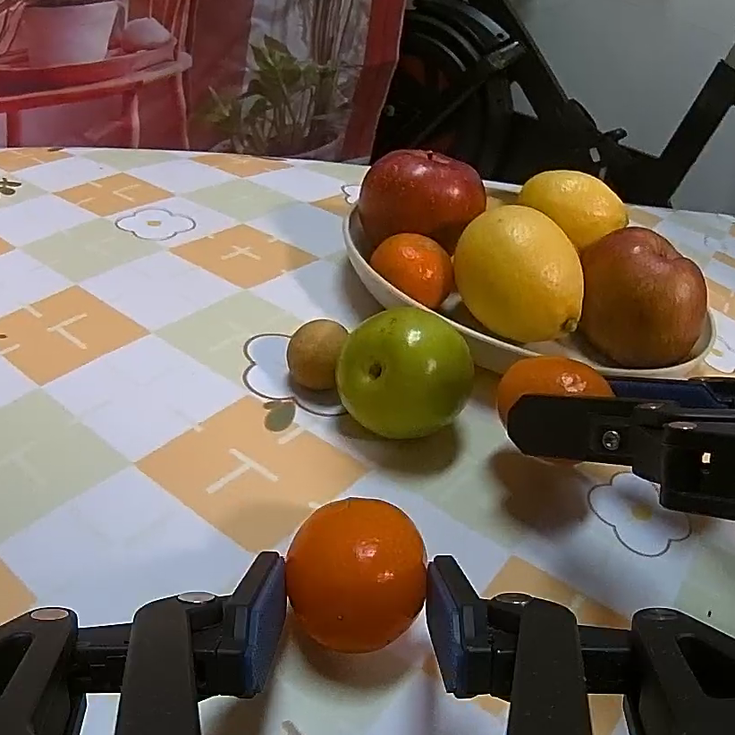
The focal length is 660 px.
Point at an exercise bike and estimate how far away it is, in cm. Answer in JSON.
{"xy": [467, 46], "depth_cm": 119.4}
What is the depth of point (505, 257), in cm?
26.3
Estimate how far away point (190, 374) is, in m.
0.246
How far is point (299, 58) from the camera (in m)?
1.054
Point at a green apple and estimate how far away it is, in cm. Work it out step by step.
Position in the image: (402, 369)
Endpoints: (336, 373), (473, 373)
Apparent span = 473 − 336 = 137 px
Real span ≈ 4.5 cm
Distance from the camera = focal length × real span ÷ apparent span = 660 × 4.5 ÷ 137 = 21.7 cm
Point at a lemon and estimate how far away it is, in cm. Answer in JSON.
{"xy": [517, 268], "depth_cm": 26.2}
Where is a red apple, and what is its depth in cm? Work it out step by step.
Position in the image: (412, 192)
Endpoints: (358, 201), (485, 198)
Apparent span = √((485 − 358)² + (201 − 198)²) = 127 px
Real span ≈ 6.2 cm
Distance from the camera = focal length × real span ÷ apparent span = 660 × 6.2 ÷ 127 = 32.2 cm
